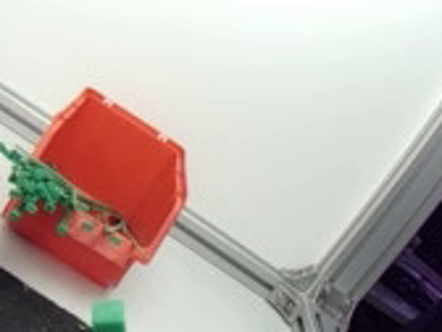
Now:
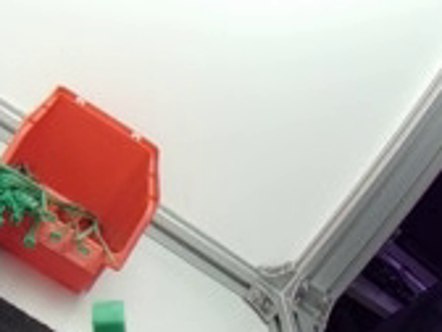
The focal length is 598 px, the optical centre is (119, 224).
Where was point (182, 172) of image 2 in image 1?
[206, 176]
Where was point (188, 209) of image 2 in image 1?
[211, 211]
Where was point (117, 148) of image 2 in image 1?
[144, 148]
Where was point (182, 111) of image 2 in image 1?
[207, 113]
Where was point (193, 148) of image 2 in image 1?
[219, 150]
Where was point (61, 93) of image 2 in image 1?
[90, 94]
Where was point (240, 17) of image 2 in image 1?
[264, 22]
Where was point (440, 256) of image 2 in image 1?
out of view
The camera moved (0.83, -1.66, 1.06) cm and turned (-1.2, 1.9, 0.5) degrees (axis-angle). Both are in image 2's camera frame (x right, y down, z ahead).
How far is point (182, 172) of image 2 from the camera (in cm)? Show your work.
In image 1: (206, 176)
Lens distortion: small
Corrected for the turn = (206, 176) rotated by (1.2, -1.9, -0.5) degrees = (186, 163)
Parallax in y = 163 − 172 = -9 px, too small to triangulate
Estimated depth ≈ 82.9 cm
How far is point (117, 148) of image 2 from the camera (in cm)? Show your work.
In image 1: (144, 148)
Lens distortion: small
Corrected for the turn = (144, 148) rotated by (1.2, -1.9, -0.5) degrees = (123, 135)
Parallax in y = 135 − 148 = -13 px
Pixels from centre = 135 − 224 = -89 px
Depth = (focal length × move down − pixels from centre × move ahead) ÷ parallax = (598 × (-1.66) − (-89) × 1.06) ÷ (-13) = (-992.68 − (-94.34)) ÷ (-13) = -898.34 ÷ (-13) = 69.1 cm
